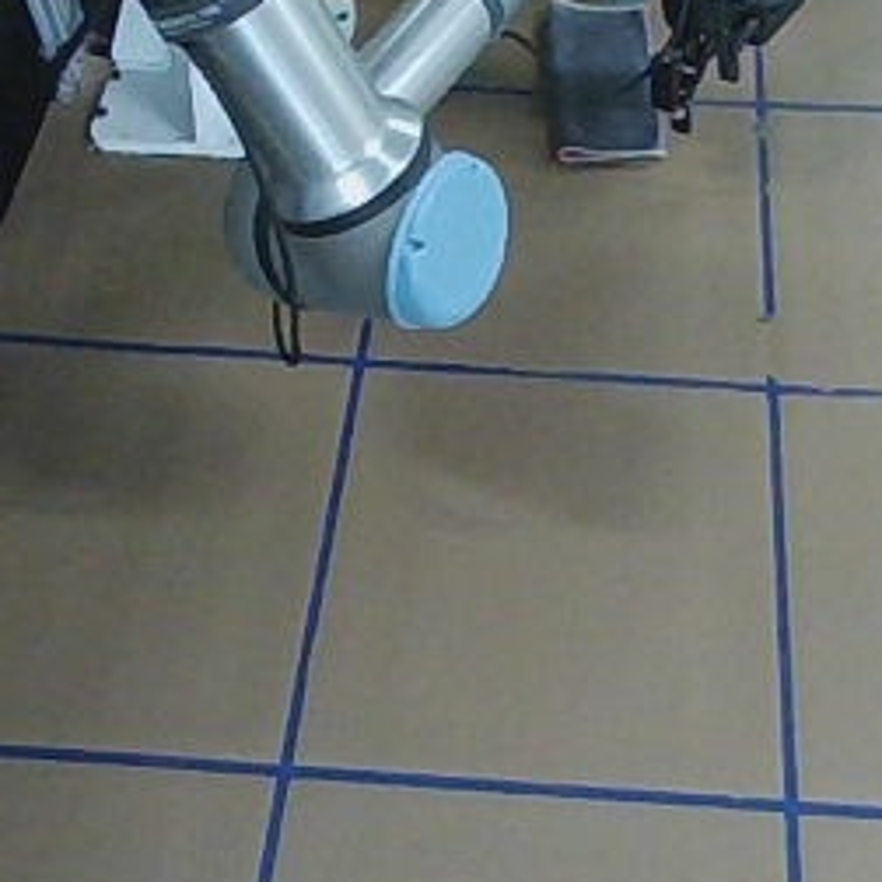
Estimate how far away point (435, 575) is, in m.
1.120
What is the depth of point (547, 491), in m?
1.172
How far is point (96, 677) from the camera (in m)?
1.063
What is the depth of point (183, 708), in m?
1.054
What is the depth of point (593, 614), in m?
1.099
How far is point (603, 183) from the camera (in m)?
1.392
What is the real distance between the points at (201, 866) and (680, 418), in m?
0.567
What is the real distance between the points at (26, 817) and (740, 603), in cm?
59.9
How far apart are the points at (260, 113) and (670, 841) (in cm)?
61.3
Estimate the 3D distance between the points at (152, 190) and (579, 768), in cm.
77.2
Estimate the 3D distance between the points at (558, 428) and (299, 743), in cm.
36.9
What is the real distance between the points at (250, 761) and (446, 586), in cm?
21.6
